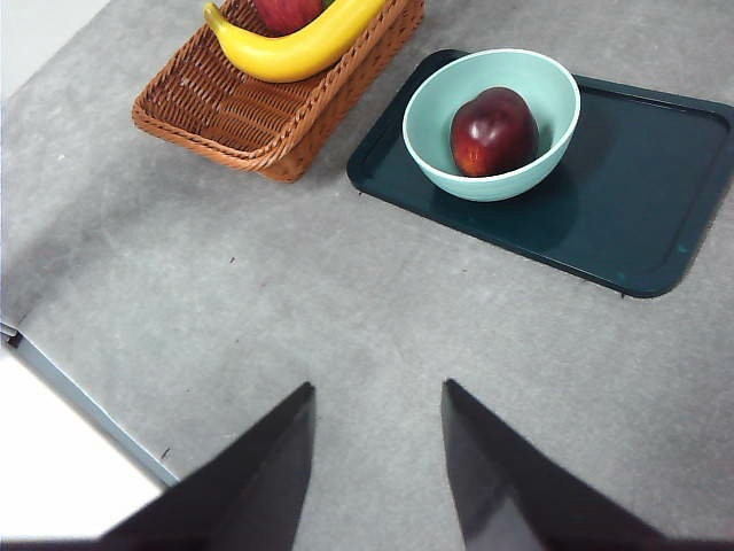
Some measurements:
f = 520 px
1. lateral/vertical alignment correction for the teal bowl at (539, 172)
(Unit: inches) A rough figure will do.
right by 4, then up by 0
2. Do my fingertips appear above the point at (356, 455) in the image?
yes
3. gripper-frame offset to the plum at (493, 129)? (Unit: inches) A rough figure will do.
right by 3, then up by 1, then forward by 10
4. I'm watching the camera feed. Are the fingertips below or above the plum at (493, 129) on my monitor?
below
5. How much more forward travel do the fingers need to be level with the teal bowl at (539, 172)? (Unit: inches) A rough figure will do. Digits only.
9
